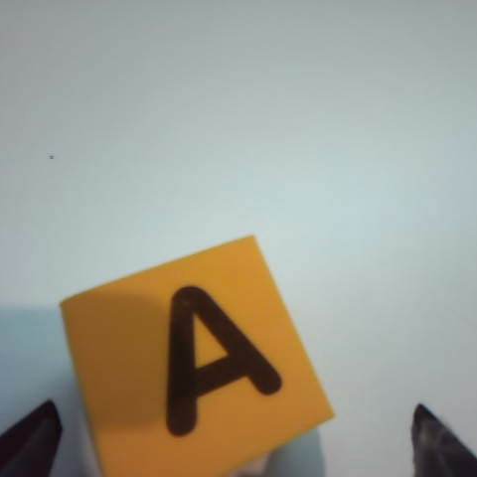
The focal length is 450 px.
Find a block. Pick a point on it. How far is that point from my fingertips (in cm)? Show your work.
Where the fingertips would meet: pixel (233, 420), depth ≈ 9.5 cm
Block: pixel (197, 378), depth ≈ 9.9 cm
Forward = object depth - fingertip depth = 9.9 - 9.5 = 0.4 cm
Right of the fingertips ≈ -0.8 cm
Down from the fingertips ≈ -0.8 cm
Distance = √(forward² + right² + down²) = √(0.4² + (-0.8)² + (-0.8)²) = 1.2 cm
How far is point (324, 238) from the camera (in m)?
0.18
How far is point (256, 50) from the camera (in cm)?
21.6
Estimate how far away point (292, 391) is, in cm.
10.2
